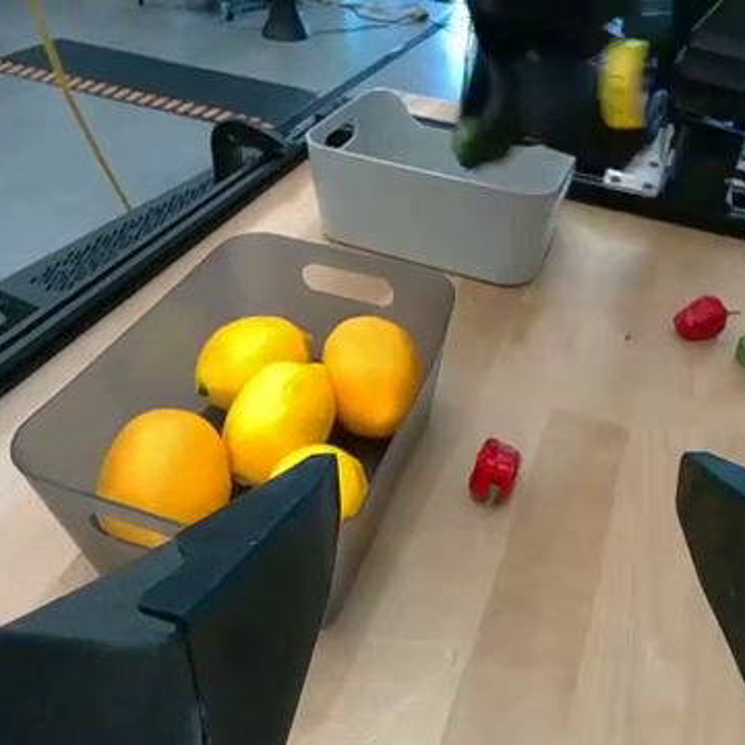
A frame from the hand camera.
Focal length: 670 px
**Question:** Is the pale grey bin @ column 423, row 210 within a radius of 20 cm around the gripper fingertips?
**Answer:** No

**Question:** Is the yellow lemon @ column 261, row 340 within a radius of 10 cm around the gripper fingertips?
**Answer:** No

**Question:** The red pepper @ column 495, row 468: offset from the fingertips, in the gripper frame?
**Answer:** Right 1.3 cm, down 10.5 cm and forward 21.2 cm

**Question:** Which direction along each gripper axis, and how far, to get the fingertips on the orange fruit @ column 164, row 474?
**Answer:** Left 13.3 cm, down 8.1 cm and forward 15.9 cm

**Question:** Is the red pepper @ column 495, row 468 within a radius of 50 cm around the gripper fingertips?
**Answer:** Yes

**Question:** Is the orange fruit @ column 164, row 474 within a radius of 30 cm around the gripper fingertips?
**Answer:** Yes

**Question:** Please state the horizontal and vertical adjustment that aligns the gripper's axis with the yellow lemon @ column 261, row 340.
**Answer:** Left 11.1 cm and down 4.8 cm

